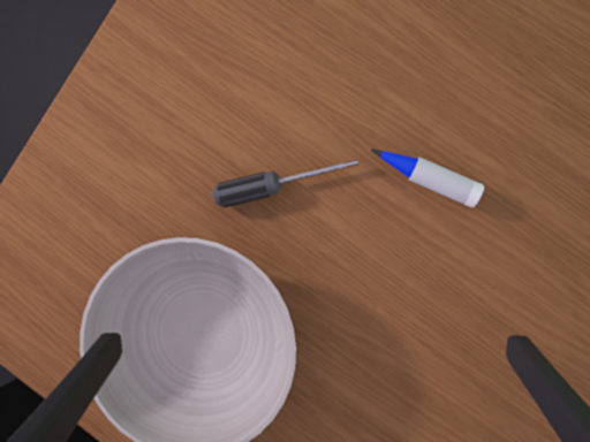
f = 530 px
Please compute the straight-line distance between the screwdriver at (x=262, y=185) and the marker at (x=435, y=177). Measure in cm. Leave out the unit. 13.0
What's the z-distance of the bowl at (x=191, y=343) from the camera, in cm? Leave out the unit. 43.5
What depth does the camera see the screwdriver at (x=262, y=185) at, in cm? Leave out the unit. 40.7
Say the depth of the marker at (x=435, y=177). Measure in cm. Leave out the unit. 39.2
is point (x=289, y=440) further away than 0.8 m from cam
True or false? false
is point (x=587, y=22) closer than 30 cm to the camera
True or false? false
